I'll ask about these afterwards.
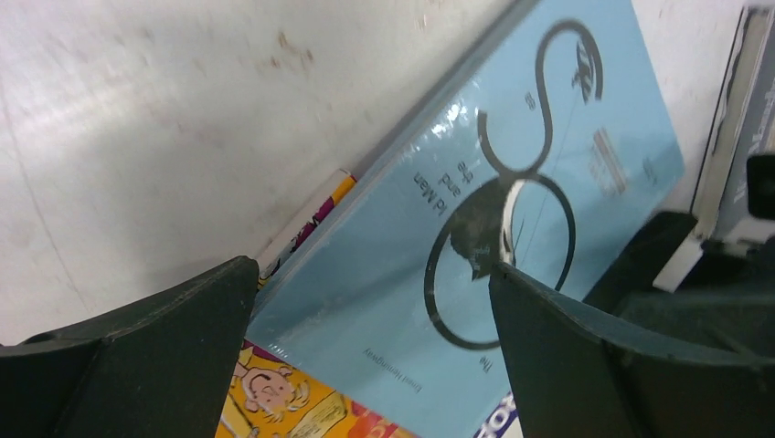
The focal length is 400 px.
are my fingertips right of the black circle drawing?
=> No
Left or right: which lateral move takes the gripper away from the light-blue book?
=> left
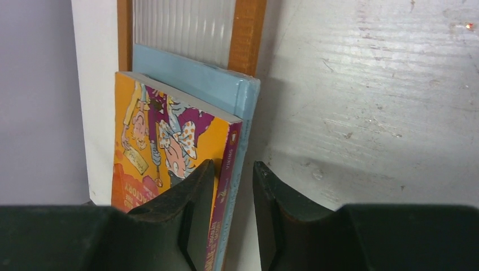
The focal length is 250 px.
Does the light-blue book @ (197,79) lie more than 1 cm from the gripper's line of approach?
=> Yes
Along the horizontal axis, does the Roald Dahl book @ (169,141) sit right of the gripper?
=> No
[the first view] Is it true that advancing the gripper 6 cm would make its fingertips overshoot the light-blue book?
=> Yes
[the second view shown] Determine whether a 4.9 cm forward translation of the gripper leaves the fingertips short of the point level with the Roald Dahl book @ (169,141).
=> No
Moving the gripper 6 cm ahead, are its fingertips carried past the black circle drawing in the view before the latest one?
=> Yes
